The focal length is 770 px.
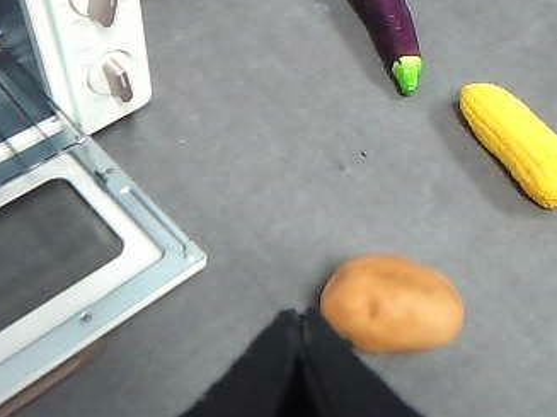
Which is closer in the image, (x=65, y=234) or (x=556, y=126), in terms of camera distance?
(x=65, y=234)

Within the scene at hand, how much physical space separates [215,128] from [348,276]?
0.629 ft

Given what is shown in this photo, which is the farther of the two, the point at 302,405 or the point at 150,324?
the point at 150,324

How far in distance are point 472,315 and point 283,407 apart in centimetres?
46.9

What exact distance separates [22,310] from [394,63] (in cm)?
35.7

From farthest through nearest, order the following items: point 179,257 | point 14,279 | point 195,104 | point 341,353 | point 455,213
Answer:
point 195,104 > point 455,213 > point 14,279 > point 179,257 > point 341,353

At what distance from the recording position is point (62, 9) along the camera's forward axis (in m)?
0.492

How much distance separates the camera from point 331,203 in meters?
0.598

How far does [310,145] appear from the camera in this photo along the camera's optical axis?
628 mm

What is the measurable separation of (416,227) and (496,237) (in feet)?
0.200

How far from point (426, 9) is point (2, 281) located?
449mm

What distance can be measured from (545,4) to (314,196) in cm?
32.9

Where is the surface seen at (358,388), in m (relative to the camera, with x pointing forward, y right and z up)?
(0.100, 0.010, -0.023)

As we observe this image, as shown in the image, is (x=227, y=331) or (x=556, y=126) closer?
(x=227, y=331)

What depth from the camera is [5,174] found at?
55.3 centimetres

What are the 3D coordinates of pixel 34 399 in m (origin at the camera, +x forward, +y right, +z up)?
(0.503, -0.155, -0.121)

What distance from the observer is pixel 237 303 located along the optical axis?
0.547 meters

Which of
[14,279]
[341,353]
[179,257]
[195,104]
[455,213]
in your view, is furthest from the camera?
[195,104]

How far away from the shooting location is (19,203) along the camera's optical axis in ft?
1.924

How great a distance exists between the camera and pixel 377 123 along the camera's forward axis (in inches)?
25.36

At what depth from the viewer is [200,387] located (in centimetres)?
51.2

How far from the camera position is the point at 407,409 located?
0.311ft

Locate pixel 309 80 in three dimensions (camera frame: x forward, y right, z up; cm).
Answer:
(66.9, 2.7, 11.2)
